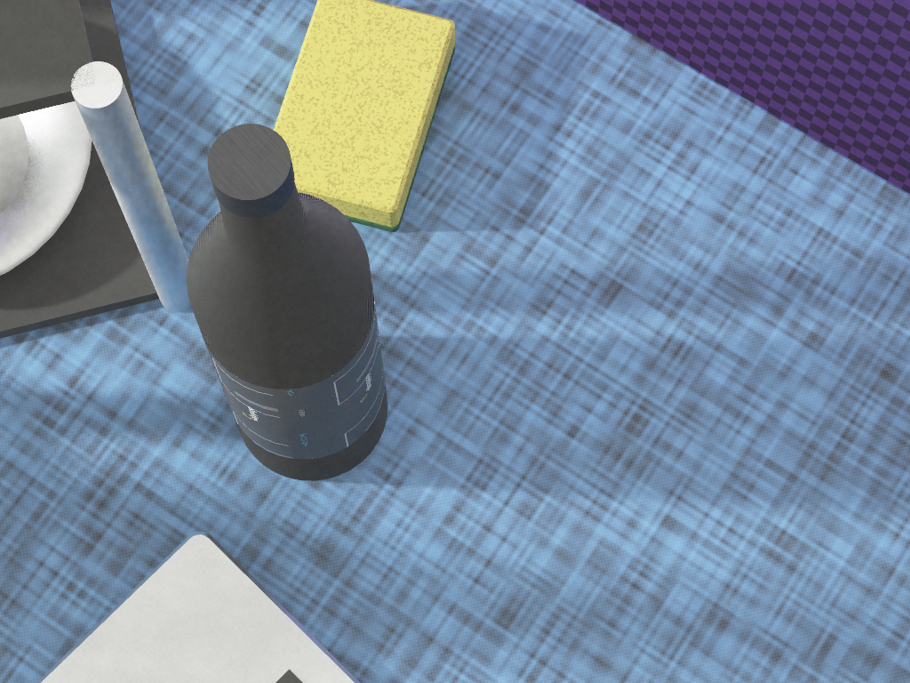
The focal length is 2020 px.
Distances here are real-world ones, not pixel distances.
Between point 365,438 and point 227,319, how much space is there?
0.179 meters

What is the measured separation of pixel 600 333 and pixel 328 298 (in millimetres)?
247

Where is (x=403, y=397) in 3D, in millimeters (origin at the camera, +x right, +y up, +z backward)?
(-26, -28, -1012)

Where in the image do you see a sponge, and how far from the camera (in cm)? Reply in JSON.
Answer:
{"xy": [364, 105], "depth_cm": 103.2}

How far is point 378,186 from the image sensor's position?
1.017 meters

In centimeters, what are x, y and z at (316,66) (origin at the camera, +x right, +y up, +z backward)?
(-7.1, 14.1, -103.9)

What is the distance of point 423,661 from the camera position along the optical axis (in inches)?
38.14

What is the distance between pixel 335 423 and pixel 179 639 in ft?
0.445

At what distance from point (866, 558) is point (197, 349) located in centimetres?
34.8

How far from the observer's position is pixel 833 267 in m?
1.032

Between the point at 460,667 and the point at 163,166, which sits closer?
the point at 460,667

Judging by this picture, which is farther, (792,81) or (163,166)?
(792,81)

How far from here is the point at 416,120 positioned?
3.375ft

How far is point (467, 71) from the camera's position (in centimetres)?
107.0

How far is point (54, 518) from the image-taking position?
0.993 m

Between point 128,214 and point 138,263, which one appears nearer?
point 128,214

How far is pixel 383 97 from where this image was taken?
103.3 cm

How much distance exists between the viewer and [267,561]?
3.232ft
